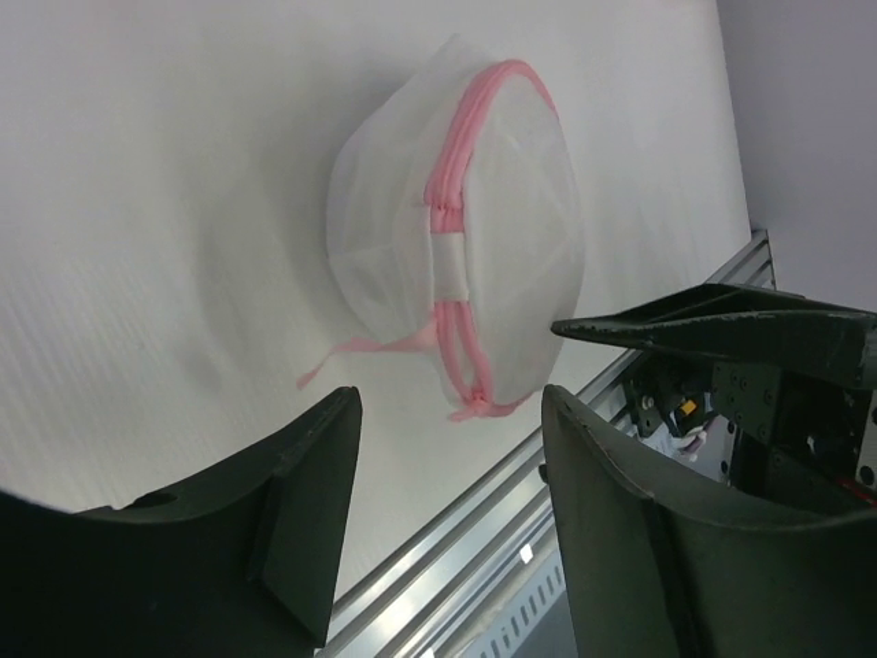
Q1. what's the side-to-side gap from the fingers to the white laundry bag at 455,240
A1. right 0.2 cm

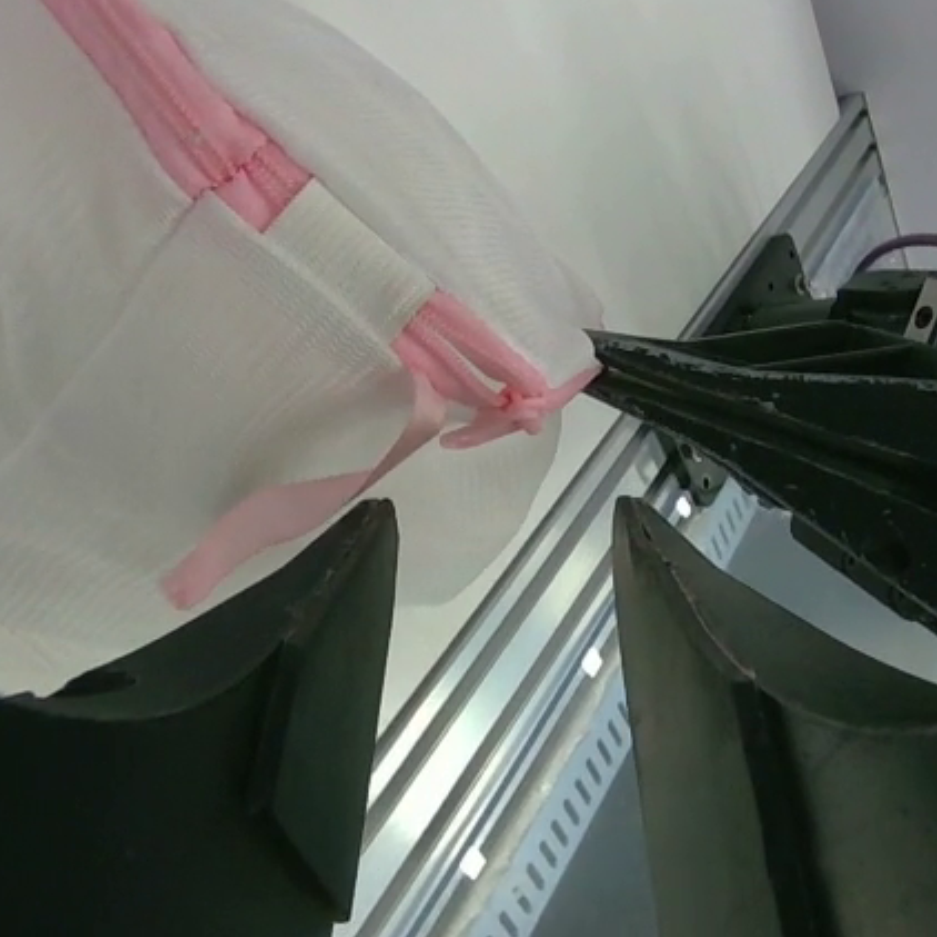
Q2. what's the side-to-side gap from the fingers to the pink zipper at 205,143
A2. left 5.0 cm

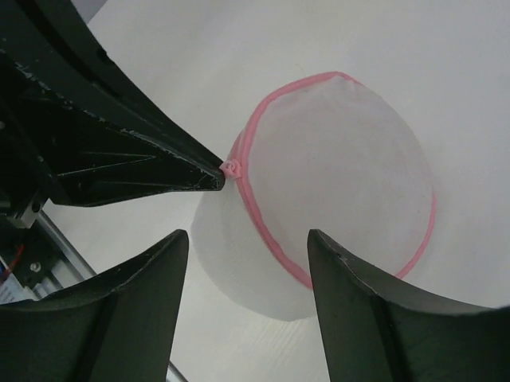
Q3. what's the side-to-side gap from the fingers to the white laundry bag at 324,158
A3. right 4.7 cm

